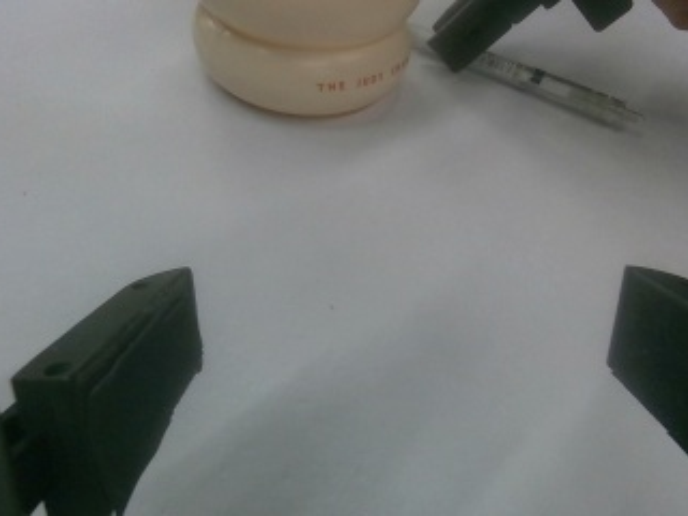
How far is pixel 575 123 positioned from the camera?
0.237 metres

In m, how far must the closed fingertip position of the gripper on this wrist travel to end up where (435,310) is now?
0.050

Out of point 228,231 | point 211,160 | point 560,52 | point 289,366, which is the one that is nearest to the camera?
point 289,366

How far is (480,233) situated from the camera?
7.21 inches

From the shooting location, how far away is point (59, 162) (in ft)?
0.603

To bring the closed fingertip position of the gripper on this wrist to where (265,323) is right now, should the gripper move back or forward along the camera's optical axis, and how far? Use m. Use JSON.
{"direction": "forward", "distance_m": 0.037}

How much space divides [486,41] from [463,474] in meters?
0.200

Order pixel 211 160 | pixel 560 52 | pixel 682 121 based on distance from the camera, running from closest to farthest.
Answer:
pixel 211 160, pixel 682 121, pixel 560 52

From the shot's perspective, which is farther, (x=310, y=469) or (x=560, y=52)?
(x=560, y=52)

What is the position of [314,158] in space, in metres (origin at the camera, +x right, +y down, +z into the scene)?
(-0.012, -0.043, 0.201)

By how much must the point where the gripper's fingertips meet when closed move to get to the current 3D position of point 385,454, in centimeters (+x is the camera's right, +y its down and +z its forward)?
(-0.2, 4.7, 1.5)

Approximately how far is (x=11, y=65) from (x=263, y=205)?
14.5 cm

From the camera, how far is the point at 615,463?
132mm

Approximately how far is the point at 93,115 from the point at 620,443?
23.3 centimetres

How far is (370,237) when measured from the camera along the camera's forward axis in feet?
0.577

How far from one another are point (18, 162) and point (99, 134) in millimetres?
31

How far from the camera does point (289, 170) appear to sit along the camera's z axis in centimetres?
19.4

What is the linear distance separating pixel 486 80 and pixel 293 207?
0.146 meters

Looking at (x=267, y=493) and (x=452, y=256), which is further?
(x=452, y=256)

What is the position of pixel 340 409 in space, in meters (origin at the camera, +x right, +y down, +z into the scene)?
(-0.001, 0.044, 0.135)

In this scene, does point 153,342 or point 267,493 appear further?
point 267,493

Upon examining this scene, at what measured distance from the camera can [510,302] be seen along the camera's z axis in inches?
6.46

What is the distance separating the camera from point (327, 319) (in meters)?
0.153

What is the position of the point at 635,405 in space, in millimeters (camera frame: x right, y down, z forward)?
(92, 47, 143)

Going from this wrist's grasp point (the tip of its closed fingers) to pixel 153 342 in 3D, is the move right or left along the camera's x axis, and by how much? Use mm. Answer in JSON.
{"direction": "left", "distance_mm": 44}

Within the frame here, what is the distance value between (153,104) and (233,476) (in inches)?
6.48

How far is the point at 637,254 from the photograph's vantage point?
184mm
